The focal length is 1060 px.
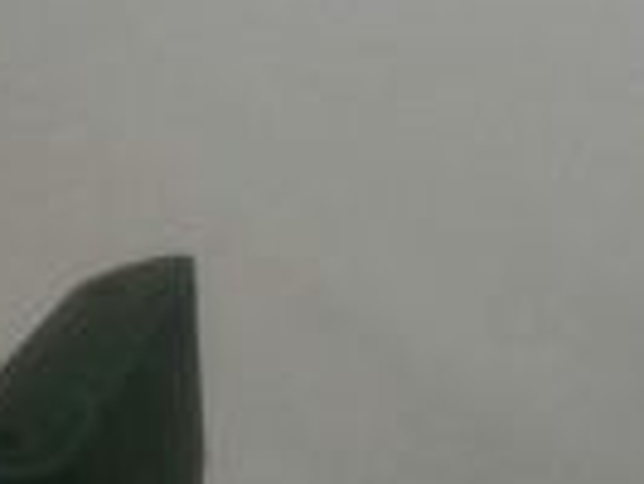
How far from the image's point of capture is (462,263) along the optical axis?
0.216 metres

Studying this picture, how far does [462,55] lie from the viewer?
0.257 meters

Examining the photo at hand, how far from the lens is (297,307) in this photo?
21.2 centimetres

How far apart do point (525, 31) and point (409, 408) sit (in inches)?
4.40

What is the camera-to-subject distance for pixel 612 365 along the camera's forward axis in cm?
19.8

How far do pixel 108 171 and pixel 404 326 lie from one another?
79 millimetres

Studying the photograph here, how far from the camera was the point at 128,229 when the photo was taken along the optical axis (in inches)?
9.02

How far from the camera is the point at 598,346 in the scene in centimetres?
20.1

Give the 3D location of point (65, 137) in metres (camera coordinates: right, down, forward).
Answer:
(-0.058, -0.024, 0.249)

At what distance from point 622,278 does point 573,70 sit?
0.209 feet

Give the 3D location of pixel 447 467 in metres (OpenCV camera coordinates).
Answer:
(0.023, 0.041, 0.188)

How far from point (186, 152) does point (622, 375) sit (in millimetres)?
109

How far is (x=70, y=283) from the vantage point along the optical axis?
221 millimetres

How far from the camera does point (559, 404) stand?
0.635 ft

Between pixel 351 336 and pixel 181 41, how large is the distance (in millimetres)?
101

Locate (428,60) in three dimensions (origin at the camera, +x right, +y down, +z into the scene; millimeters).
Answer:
(27, -44, 257)

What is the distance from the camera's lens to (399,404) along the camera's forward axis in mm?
197
